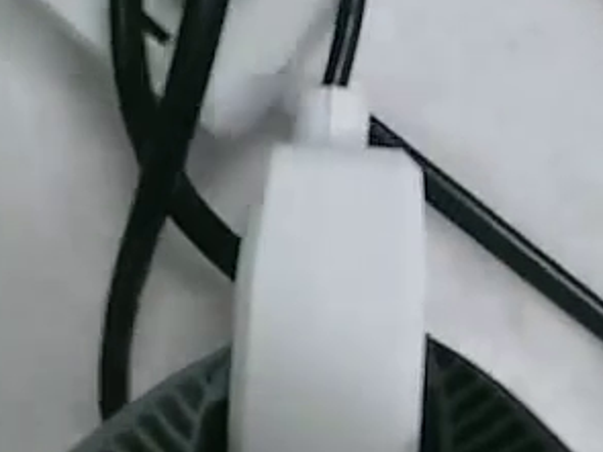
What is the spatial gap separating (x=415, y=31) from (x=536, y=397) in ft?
0.202

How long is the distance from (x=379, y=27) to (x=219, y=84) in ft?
0.084

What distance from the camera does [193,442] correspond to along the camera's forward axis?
0.345 ft

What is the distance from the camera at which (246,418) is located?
106 millimetres

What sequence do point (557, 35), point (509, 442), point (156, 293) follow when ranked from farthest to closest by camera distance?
point (156, 293), point (557, 35), point (509, 442)

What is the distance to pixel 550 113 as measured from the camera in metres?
0.136

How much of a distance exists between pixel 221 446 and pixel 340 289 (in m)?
0.025

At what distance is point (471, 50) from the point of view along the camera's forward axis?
0.136 meters

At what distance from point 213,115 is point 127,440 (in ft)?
0.167

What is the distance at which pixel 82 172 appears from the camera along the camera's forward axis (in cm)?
15.3

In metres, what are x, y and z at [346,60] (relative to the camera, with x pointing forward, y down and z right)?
(0.135, -0.024, 0.007)

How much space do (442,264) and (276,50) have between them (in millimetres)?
43

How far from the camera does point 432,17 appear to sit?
13.6 cm

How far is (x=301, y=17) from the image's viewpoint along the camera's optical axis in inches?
5.12

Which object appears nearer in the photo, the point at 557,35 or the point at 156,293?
the point at 557,35

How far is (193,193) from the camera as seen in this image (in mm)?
140

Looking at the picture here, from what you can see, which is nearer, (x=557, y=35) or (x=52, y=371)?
(x=557, y=35)

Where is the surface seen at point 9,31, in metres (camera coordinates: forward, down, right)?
(0.149, -0.031, -0.047)

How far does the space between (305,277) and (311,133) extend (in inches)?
1.05

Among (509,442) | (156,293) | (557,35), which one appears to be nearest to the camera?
(509,442)

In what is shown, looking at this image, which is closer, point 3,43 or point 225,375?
point 225,375

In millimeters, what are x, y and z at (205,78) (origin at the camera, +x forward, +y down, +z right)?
(130, -21, -14)

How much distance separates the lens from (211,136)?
0.147m
